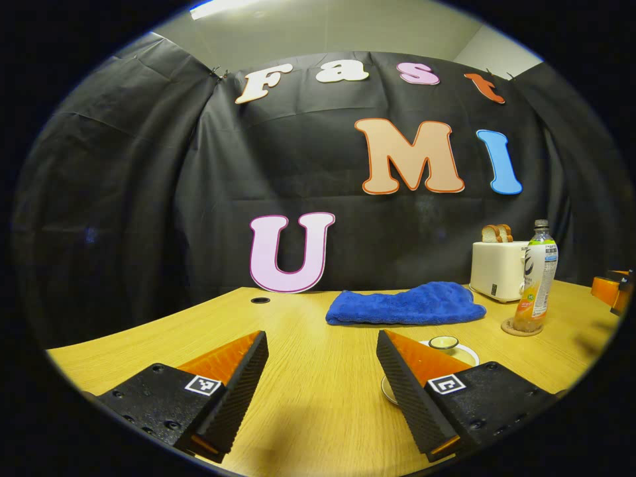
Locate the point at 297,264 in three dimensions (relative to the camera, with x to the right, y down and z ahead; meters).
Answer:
(-0.068, 0.097, 0.700)

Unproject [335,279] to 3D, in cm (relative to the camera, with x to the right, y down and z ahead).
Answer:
(5.8, 15.5, 68.2)

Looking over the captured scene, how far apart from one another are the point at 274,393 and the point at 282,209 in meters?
0.62

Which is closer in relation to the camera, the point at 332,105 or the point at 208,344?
the point at 208,344

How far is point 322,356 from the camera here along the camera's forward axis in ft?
0.87

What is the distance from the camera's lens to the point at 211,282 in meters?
0.70

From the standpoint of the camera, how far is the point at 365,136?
0.65 metres

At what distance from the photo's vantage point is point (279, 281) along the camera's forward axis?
672 mm

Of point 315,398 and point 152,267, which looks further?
point 152,267

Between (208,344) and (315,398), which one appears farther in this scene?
(208,344)

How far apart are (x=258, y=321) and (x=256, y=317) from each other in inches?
1.23

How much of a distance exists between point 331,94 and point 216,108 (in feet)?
1.69

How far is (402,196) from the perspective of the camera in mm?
636

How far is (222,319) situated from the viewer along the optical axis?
0.40 metres

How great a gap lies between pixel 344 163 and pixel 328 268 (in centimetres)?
40.3

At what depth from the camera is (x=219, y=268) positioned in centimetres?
71.2

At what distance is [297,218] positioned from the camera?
0.70 metres

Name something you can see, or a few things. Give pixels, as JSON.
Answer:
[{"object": "lidded teacup", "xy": [452, 348]}]
